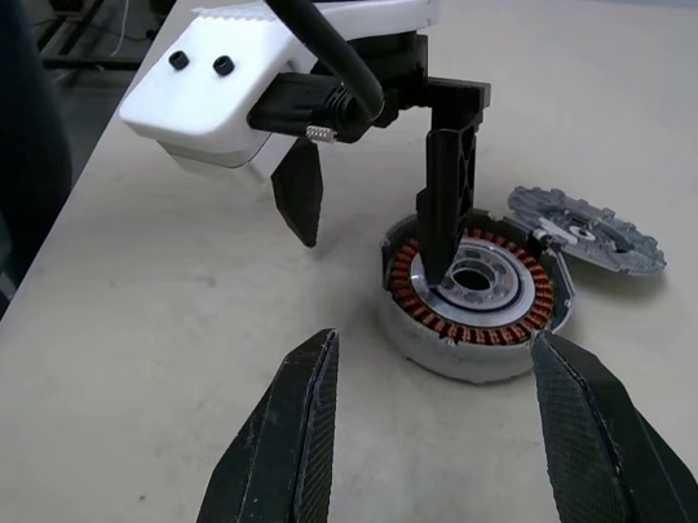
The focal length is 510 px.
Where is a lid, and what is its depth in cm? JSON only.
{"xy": [588, 233], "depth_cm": 26.8}
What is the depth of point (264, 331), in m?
0.223
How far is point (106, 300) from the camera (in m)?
0.230
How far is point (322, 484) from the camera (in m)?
0.075
